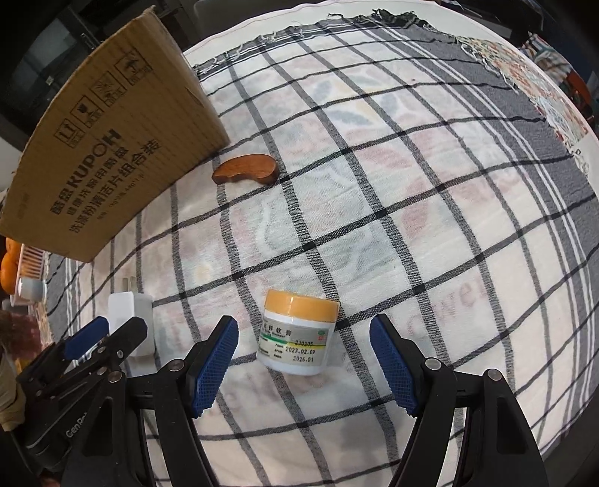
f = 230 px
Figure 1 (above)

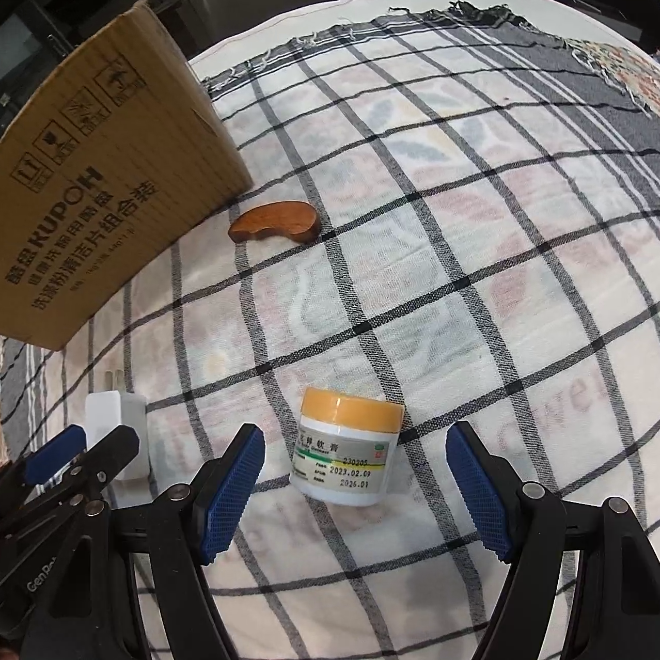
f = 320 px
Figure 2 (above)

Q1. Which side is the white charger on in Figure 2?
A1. Left.

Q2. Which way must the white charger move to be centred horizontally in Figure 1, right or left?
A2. Right.

